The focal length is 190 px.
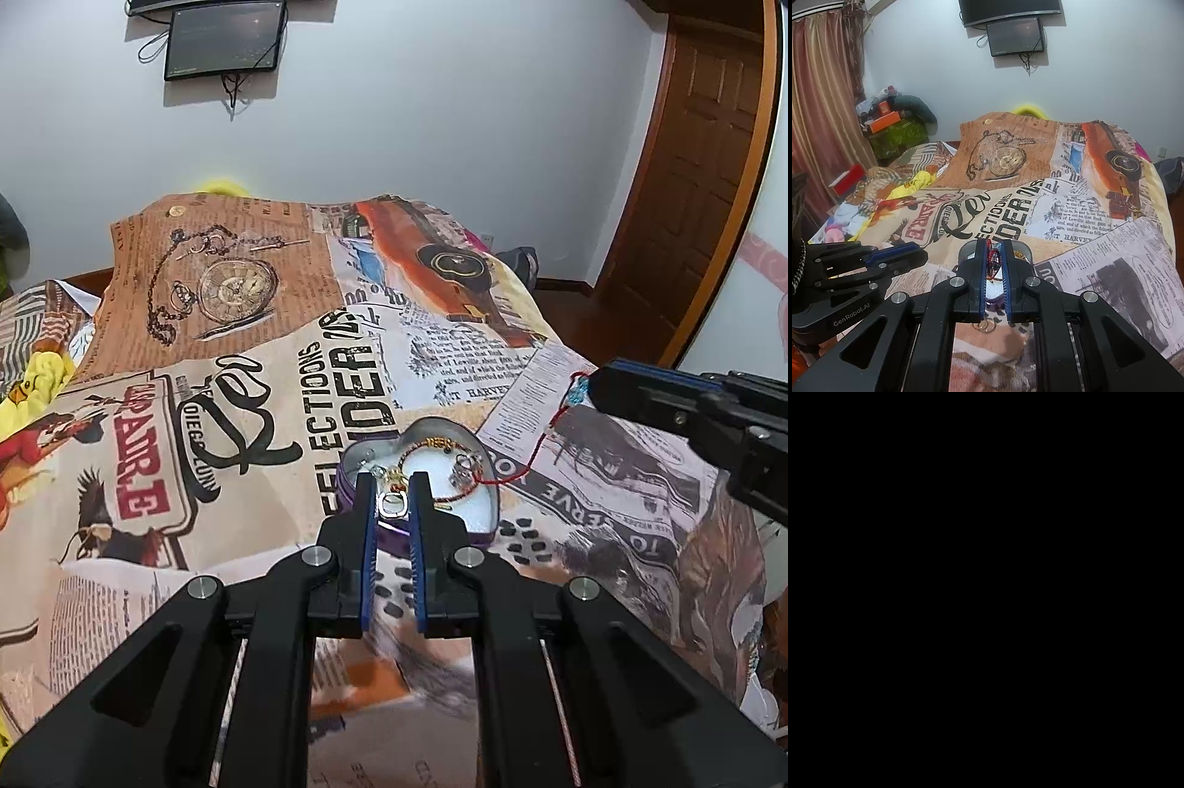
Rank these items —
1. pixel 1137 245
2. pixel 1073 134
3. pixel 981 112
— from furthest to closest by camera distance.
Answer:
pixel 981 112, pixel 1073 134, pixel 1137 245

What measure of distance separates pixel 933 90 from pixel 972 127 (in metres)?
1.148

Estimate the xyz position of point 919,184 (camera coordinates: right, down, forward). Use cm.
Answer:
(-26.0, -4.4, 67.3)

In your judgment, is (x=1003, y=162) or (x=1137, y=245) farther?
(x=1003, y=162)

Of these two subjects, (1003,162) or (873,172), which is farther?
(873,172)

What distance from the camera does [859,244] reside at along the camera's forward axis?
15.8cm

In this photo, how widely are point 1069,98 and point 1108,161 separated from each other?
2.941ft

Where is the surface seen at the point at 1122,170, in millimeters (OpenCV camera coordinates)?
(461, -92, 518)

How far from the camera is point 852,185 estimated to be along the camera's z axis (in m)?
1.025

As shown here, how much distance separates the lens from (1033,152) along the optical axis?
60.8 cm

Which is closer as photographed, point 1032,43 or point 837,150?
point 1032,43

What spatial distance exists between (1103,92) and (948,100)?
1.339 m

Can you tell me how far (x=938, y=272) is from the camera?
0.258m

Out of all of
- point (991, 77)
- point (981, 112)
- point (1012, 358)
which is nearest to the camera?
point (1012, 358)

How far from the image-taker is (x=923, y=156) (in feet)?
3.705

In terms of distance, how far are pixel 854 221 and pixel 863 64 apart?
2.053 meters

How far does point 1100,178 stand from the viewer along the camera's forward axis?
1.688 feet

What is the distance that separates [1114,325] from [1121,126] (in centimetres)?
159.8

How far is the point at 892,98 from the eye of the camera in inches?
53.36

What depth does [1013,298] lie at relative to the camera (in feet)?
0.231

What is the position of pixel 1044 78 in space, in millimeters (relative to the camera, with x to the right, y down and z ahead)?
(417, -890, 1156)

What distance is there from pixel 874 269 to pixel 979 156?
0.588m

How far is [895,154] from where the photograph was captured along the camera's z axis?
59.64 inches
